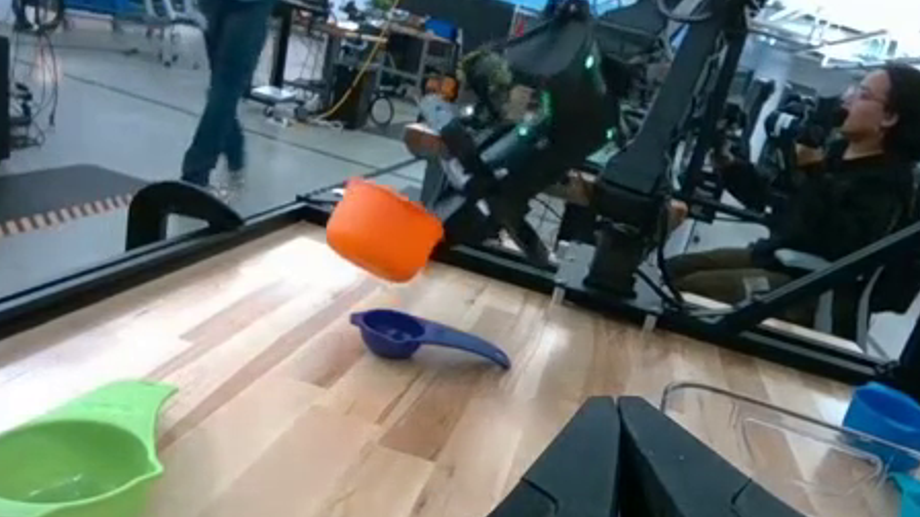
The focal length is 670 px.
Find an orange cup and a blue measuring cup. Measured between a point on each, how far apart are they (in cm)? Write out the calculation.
Orange cup: pixel (385, 234), depth ≈ 50.1 cm
Blue measuring cup: pixel (395, 331), depth ≈ 54.0 cm
Gap across the image ≈ 7.4 cm
Depth gap = 54.0 - 50.1 = 3.9 cm
Total distance = √(gap across the image² + depth gap²) = √(7.4² + 3.9²) = 8.4 cm
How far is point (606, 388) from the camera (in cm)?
58.3
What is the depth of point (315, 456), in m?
0.388
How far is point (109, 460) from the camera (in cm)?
31.2
